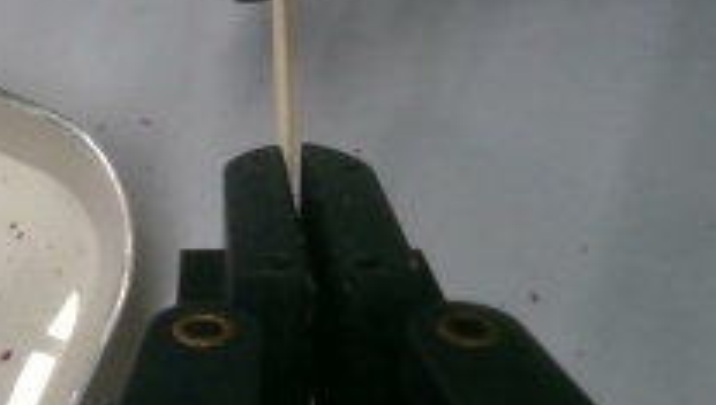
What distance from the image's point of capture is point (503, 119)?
0.549 ft

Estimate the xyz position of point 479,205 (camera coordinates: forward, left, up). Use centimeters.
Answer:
(16.1, -2.4, -0.1)

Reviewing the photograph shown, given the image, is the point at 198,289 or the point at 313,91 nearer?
the point at 198,289

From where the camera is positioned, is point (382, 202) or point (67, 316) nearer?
point (382, 202)

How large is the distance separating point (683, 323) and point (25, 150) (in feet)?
0.44

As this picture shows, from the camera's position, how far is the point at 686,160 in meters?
0.17

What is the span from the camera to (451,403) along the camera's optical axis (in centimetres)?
6.3

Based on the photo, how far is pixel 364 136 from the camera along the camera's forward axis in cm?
16.2

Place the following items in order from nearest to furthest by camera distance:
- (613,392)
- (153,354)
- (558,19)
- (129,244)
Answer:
(153,354), (129,244), (613,392), (558,19)

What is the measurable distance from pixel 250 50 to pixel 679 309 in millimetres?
101

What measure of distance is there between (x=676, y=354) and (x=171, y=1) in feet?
0.41

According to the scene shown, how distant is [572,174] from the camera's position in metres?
0.17

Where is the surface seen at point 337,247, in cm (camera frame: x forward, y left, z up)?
(8.0, 0.3, -0.5)

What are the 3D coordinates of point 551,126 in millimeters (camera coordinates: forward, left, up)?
(169, -40, 16)

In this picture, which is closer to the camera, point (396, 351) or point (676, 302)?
point (396, 351)

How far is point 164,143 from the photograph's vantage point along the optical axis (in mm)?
154

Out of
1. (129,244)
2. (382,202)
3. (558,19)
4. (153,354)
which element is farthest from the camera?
(558,19)

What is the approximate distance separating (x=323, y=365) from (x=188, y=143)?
3.36 inches

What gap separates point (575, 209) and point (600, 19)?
0.04m

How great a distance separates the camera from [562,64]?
0.17 m

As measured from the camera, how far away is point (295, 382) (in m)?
0.08

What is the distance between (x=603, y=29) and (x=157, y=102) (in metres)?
0.10

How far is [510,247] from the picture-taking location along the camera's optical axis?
16.0cm
